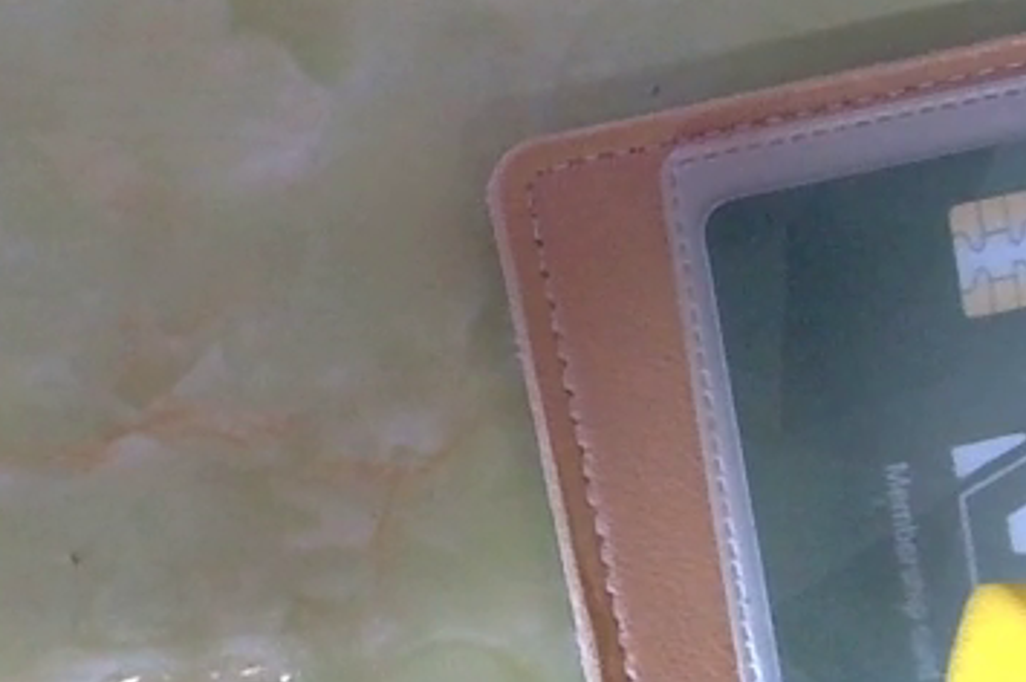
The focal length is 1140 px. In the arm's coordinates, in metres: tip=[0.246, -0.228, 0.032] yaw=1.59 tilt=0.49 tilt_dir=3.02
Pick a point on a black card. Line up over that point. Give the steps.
Black card: pixel (955, 417)
Spot straight below the gripper: (372, 504)
Gap right in the picture ~ 0.054 m
Gap up in the picture ~ 0.011 m
Picture right, in the arm's axes = (cos(yaw), sin(yaw)) = (cos(1.59), sin(1.59)) = (-0.019, 1.000)
Picture up, in the arm's axes = (-sin(yaw), cos(yaw)) = (-1.000, -0.019)
Move = gap right * picture right + gap up * picture up = 0.054 * (-0.019, 1.000) + 0.011 * (-1.000, -0.019) = (-0.012, 0.054) m
Target = tip + move = (0.246, -0.228) + (-0.012, 0.054) = (0.234, -0.174) m
Distance to move = sqrt((-0.012)**2 + 0.054**2) = 0.055 m
Lined up before the move (within 0.02 m)? 0.055 >= 0.02, so no
